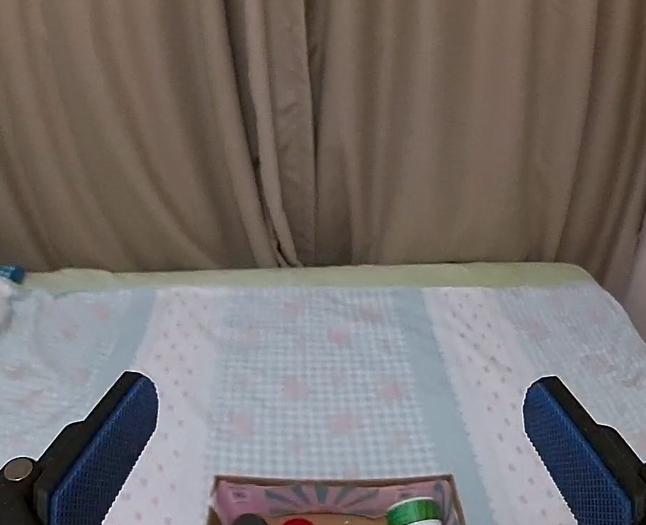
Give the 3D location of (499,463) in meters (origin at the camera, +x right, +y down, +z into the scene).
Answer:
(0.279, 0.324, 0.608)

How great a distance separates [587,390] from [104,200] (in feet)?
3.747

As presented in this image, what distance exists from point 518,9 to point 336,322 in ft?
2.471

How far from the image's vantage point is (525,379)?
0.747m

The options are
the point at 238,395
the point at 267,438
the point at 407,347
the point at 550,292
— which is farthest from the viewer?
the point at 550,292

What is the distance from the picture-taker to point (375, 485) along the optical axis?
0.510 m

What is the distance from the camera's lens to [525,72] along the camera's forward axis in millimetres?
795

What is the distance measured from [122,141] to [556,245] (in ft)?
3.667

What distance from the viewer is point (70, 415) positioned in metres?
0.669

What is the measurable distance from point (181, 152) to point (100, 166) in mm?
214

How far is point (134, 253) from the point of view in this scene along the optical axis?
1047 millimetres

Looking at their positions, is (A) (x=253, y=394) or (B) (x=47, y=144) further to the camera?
(B) (x=47, y=144)

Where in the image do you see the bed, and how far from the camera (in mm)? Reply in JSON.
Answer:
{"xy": [342, 358], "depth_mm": 809}

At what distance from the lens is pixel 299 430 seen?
680mm

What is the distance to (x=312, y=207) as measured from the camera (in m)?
1.065

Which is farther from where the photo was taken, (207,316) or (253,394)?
(207,316)

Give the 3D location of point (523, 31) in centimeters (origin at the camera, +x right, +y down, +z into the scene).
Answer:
(40.8, -47.8, 74.2)

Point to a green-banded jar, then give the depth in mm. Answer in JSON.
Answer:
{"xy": [414, 517], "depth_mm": 487}

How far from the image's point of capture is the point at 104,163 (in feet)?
2.965
